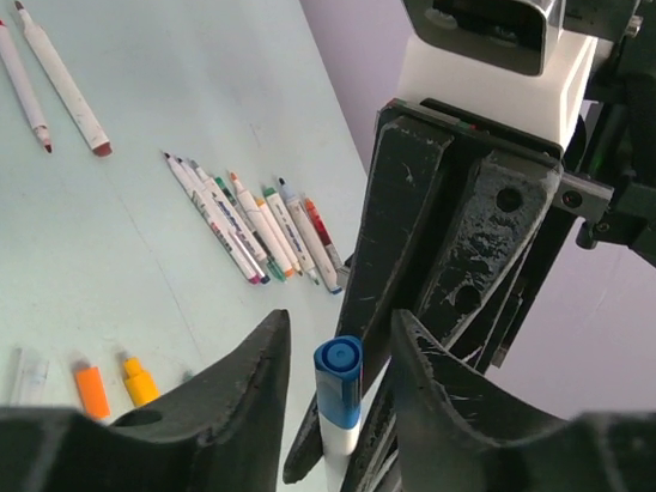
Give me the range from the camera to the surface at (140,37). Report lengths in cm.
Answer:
45.2cm
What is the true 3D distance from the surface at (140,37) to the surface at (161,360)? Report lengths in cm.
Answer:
27.9cm
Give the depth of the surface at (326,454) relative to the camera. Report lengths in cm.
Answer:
16.4cm
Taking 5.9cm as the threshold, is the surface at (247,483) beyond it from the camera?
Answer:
Yes
